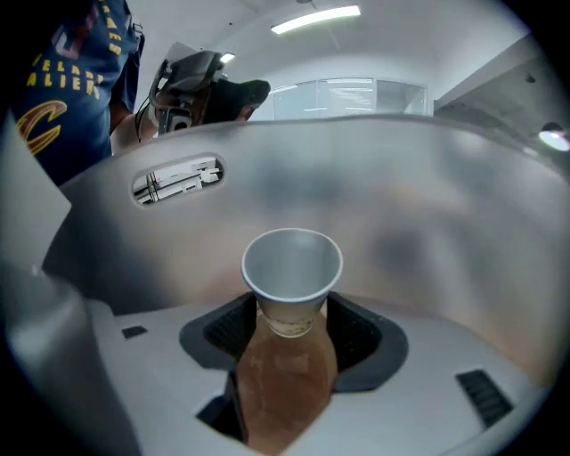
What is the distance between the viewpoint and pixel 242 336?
71mm

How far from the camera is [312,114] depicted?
7.436ft

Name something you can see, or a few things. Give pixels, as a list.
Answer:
- cup [292, 276]

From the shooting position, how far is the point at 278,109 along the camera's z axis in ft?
8.21

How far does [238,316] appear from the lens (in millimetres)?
69
